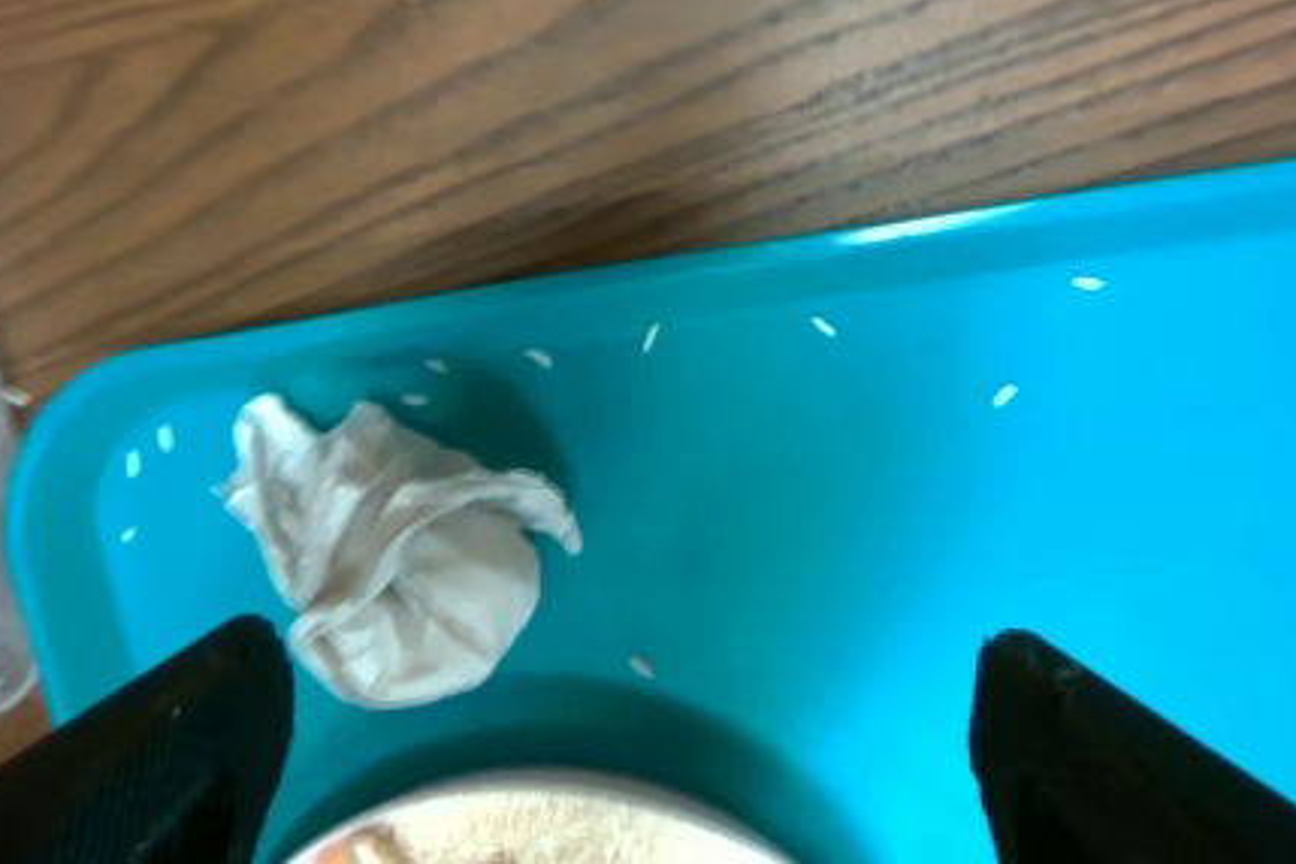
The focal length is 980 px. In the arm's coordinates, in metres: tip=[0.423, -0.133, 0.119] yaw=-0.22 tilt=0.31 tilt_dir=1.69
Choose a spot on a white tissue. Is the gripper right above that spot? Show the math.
White tissue: pixel (379, 515)
Going straight down, the gripper lands at: (689, 379)
Error right in the image ~ -0.062 m
Error up in the image ~ -0.023 m
Image right, in the arm's axes = (cos(yaw), sin(yaw)) = (cos(-0.22), sin(-0.22)) = (0.976, -0.218)
Image up, in the arm's axes = (-sin(yaw), cos(yaw)) = (0.218, 0.976)
Move = error right * image right + error up * image up = -0.062 * (0.976, -0.218) + (-0.023) * (0.218, 0.976) = (-0.066, -0.009) m
New position = tip + move = (0.423, -0.133) + (-0.066, -0.009) = (0.357, -0.142) m
Length of the move = sqrt((-0.066)**2 + (-0.009)**2) = 0.067 m
Lined up (within 0.02 m)? 0.067 >= 0.02, so no
